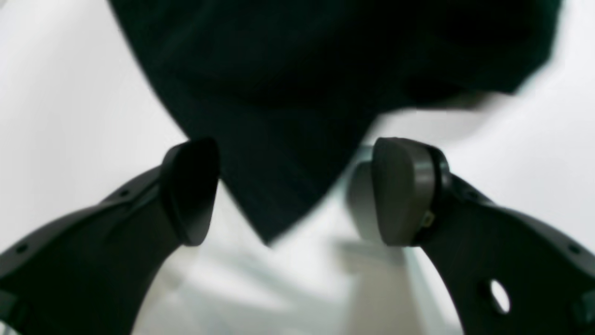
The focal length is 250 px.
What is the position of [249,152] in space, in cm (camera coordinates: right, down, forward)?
(-2.9, -1.0, 14.1)

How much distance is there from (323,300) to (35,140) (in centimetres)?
19.1

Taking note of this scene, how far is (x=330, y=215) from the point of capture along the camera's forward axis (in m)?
0.13

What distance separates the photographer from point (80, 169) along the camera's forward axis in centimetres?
14.0

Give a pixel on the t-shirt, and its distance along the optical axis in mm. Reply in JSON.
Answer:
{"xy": [298, 93], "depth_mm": 143}

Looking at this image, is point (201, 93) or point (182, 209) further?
point (201, 93)

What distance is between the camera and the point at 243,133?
0.14m

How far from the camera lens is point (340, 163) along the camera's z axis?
132 millimetres

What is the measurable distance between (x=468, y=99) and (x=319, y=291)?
12.2 centimetres

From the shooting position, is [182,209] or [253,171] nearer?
[182,209]

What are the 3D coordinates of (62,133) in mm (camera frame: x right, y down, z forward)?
(-142, -22, 147)

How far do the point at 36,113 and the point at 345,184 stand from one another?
19.5cm

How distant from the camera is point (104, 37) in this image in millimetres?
162

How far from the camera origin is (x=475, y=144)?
0.12 metres

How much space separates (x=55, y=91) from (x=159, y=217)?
15.4 cm

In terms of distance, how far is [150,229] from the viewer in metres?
0.07

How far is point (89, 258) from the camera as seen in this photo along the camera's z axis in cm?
5.6
